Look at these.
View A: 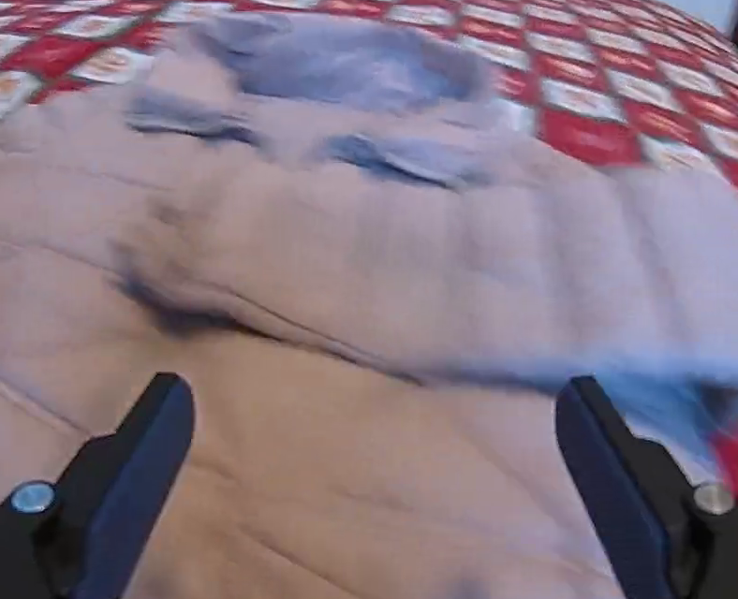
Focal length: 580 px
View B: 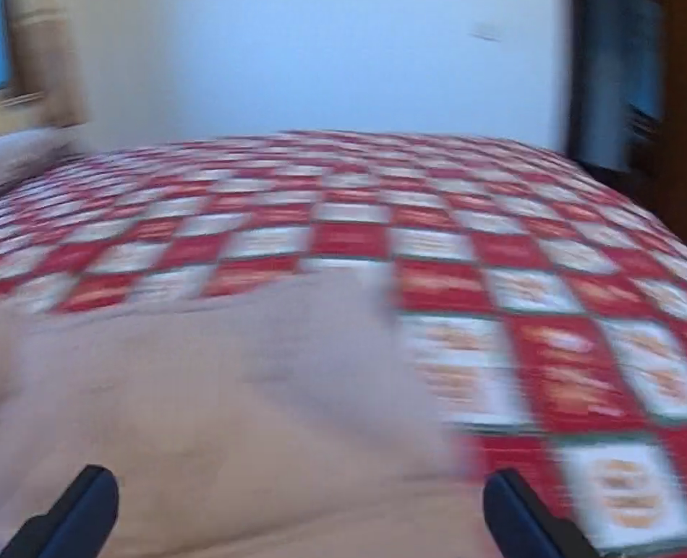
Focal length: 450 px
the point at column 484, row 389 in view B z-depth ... 0.301 meters
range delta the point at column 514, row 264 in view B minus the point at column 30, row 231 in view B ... -0.167 meters
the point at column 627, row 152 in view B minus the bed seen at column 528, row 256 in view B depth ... 3.068 meters
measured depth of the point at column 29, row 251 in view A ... 0.254 meters
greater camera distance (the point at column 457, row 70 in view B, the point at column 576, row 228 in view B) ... The point at column 457, row 70 in view B
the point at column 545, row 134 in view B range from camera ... 2.139 meters
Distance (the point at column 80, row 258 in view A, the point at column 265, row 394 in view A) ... 0.124 meters
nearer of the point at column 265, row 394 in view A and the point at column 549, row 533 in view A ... The point at column 549, row 533 in view A
